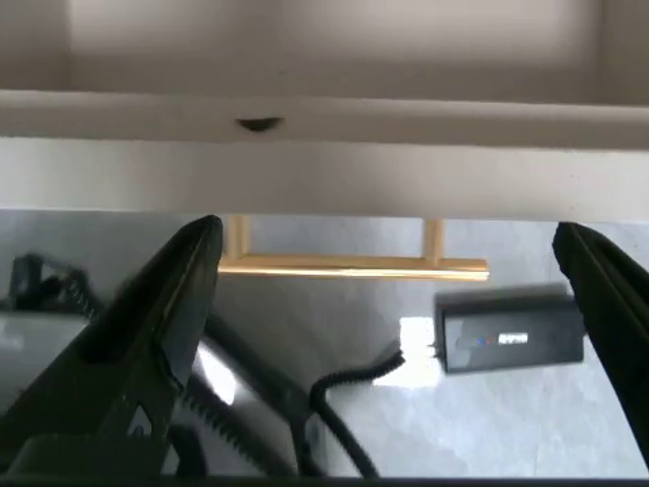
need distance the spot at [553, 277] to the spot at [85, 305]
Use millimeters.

About 598mm, straight-line.

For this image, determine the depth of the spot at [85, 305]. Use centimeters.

Estimated at 43.6cm.

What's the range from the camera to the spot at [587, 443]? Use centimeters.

Somewhere near 64.0cm.

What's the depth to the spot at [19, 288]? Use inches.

Looks like 18.0in.

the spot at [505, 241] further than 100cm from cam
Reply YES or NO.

NO

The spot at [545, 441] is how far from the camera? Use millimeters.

It's about 646mm away.

